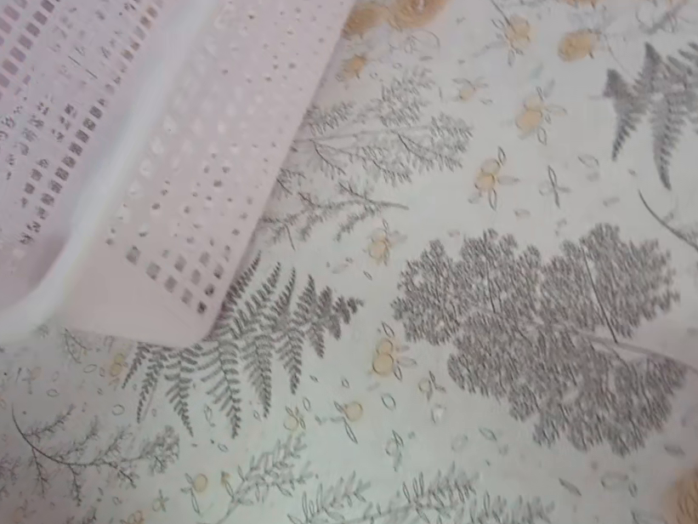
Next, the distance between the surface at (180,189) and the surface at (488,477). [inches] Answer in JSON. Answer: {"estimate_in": 7.0}
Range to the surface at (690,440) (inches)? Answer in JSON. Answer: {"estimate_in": 7.1}
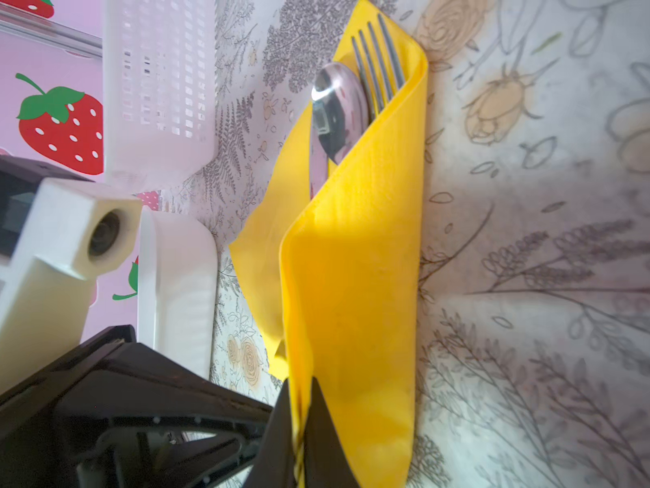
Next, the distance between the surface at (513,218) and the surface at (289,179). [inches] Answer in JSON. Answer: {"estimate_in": 5.1}
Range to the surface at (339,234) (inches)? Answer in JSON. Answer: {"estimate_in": 3.9}
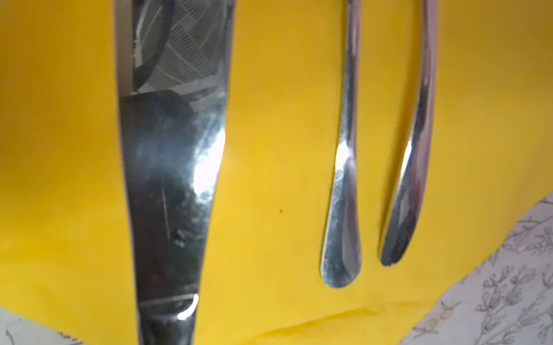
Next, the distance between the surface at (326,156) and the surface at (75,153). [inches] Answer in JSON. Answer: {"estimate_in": 3.3}
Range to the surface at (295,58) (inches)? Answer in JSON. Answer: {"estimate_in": 5.1}
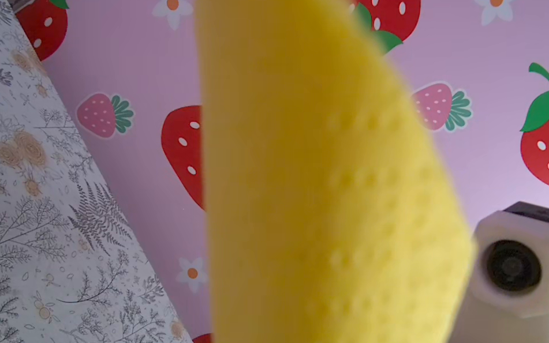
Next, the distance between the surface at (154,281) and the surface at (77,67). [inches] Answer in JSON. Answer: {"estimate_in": 13.6}
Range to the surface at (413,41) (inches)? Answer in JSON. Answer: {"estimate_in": 23.9}
